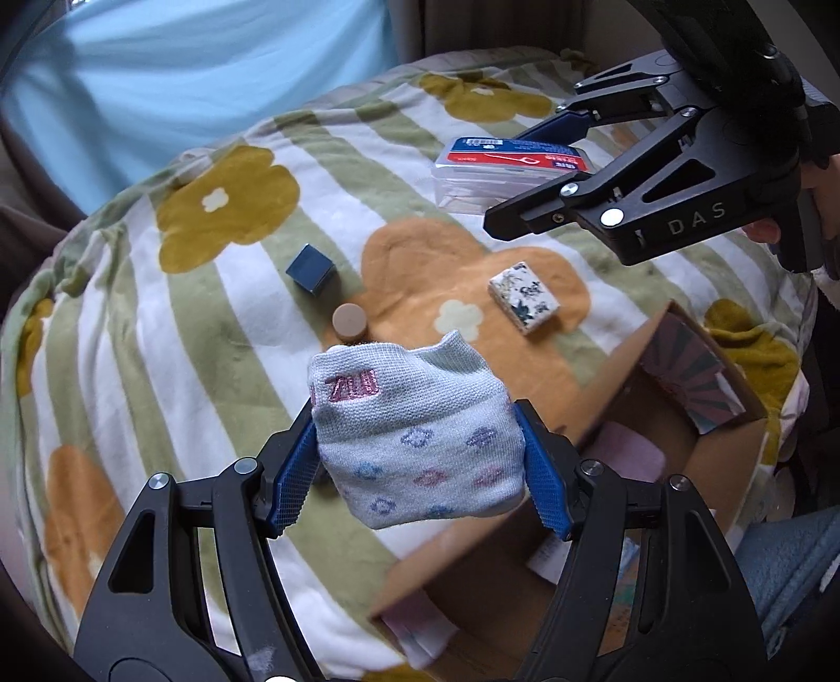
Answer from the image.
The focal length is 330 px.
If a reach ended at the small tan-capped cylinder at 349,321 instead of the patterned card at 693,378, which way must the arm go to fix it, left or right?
right

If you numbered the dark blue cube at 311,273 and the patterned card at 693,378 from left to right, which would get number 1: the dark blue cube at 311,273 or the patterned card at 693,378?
the dark blue cube

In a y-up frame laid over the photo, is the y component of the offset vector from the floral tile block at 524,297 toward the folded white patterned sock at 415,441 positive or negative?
negative

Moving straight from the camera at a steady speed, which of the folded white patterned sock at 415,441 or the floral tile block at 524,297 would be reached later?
the floral tile block

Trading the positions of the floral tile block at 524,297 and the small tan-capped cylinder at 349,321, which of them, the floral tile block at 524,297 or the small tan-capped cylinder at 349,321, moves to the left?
the floral tile block

